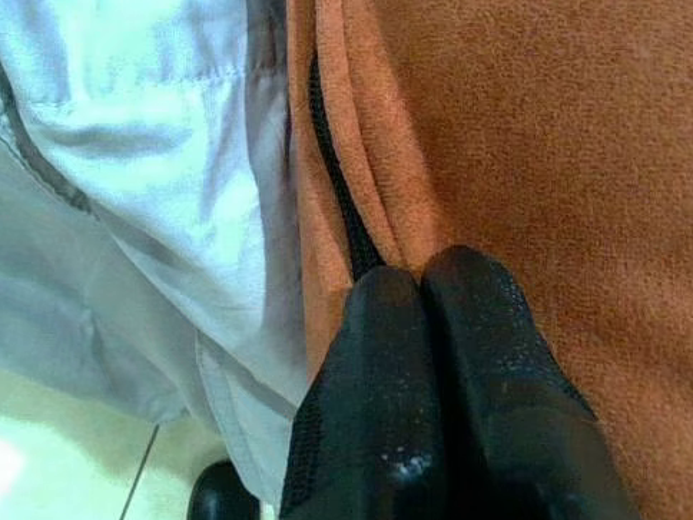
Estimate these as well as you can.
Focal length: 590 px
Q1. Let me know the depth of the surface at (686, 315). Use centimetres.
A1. 8.6 cm

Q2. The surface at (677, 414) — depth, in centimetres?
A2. 8.7 cm

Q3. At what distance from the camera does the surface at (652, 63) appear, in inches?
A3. 3.3 in

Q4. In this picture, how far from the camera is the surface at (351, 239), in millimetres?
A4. 103 mm

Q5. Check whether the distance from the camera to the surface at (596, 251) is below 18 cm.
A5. yep

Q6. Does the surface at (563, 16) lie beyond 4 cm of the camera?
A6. yep

